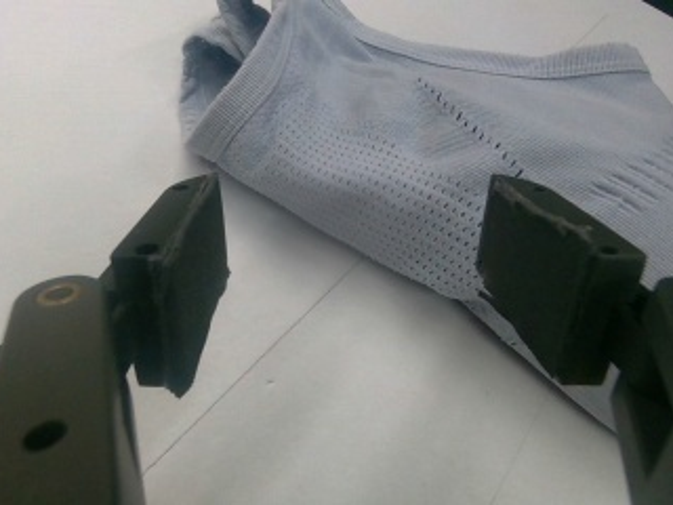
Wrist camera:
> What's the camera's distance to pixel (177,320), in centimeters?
I'd estimate 8.1 cm.
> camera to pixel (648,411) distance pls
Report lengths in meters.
About 0.073 m.
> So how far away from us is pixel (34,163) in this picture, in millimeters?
Somewhere near 186 mm.
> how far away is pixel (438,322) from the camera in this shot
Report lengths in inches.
It's roughly 7.6 in from the lens.
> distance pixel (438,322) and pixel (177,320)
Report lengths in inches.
Estimated: 5.3 in.
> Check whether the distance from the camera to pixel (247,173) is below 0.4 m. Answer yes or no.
Yes
